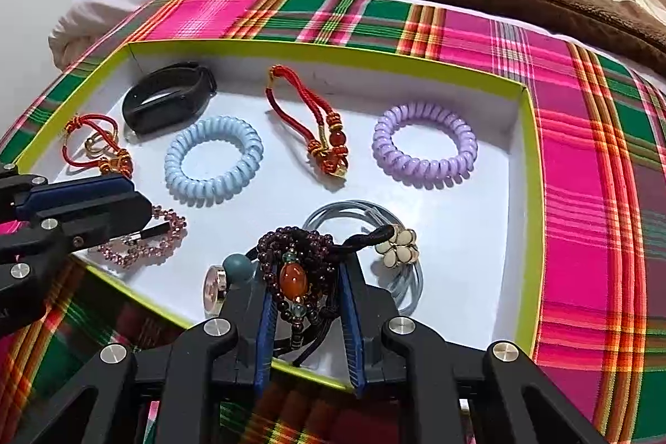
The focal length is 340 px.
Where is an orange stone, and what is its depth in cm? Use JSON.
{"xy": [294, 276], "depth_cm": 10.5}
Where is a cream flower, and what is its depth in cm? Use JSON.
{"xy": [397, 242], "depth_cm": 12.4}
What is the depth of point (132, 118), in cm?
19.4
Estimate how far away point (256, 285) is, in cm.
10.0
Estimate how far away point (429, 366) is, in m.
0.063
